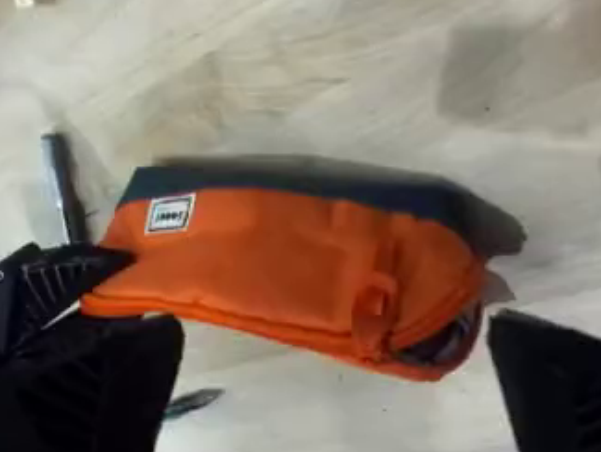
(1) Give the depth of the bag relative to the camera.
A. 303 millimeters B. 185 millimeters
Solution: A
(2) Whats the length of the bag
A. 476 millimeters B. 228 millimeters
Solution: B
